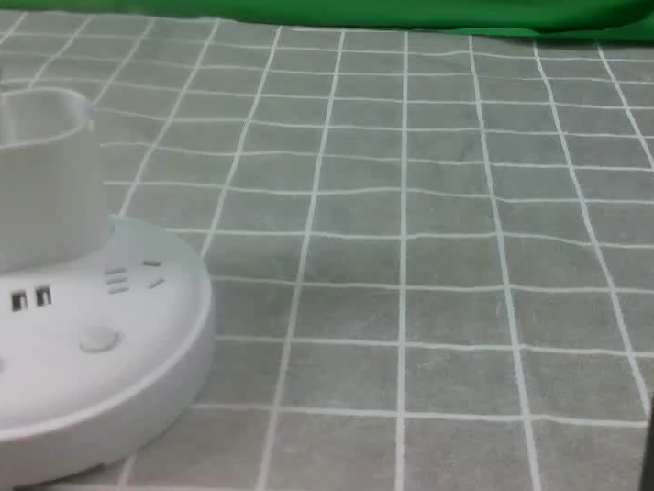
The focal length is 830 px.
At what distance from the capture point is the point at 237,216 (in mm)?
424

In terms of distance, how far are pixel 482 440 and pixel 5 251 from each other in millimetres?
195

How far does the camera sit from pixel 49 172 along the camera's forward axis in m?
0.321

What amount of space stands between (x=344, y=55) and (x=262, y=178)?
174 mm

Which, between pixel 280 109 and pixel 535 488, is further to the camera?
pixel 280 109

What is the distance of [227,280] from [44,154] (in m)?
0.101

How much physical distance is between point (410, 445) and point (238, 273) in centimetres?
12.6

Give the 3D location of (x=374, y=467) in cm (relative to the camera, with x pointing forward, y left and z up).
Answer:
(29.6, -1.7, -7.9)

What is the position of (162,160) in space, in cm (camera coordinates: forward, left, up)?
(47.0, 9.0, 4.7)

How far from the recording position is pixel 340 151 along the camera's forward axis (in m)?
0.478

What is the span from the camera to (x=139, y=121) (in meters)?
0.507

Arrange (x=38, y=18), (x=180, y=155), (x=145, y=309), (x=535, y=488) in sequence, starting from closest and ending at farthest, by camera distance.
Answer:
(x=535, y=488) → (x=145, y=309) → (x=180, y=155) → (x=38, y=18)

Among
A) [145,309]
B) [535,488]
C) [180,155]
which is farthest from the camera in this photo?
[180,155]

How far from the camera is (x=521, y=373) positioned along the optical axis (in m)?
0.330

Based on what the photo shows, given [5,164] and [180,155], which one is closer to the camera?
[5,164]

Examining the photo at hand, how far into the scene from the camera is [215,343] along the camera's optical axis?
1.141 ft

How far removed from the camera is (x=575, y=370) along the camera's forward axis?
13.05 inches

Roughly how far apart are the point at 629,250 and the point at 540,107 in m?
0.156

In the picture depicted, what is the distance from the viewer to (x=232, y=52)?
59.2 centimetres

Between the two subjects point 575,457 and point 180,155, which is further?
point 180,155

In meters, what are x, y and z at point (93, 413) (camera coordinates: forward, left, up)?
(0.284, 0.076, -0.055)

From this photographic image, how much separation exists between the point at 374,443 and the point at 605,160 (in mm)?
249

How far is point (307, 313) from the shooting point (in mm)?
363
